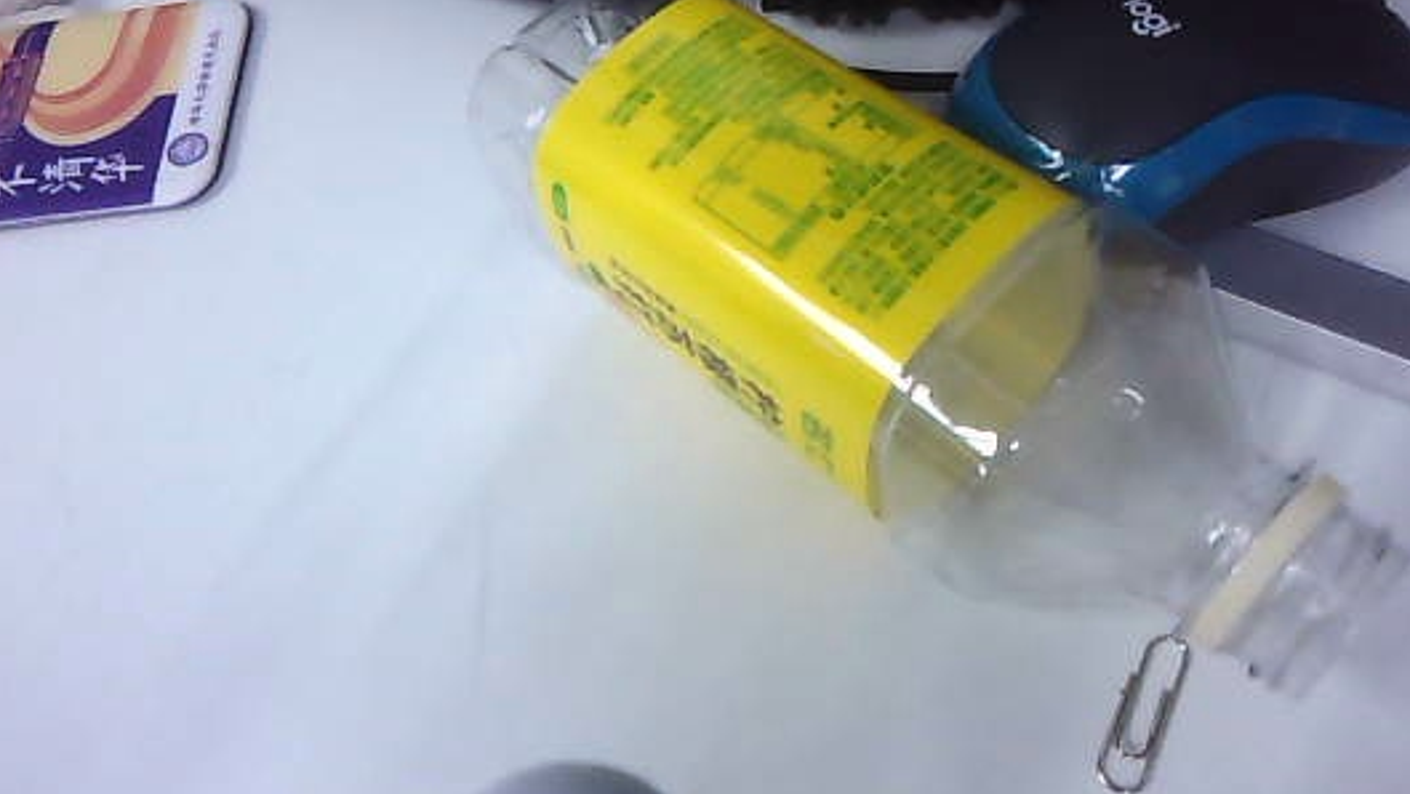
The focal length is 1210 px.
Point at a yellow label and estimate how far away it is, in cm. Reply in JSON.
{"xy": [771, 211], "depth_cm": 19.7}
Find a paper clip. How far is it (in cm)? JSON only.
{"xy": [1134, 752], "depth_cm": 20.1}
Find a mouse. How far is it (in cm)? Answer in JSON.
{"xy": [1211, 91], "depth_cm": 21.2}
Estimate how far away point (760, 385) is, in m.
0.206
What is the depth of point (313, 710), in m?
0.229
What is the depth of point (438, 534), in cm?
24.3
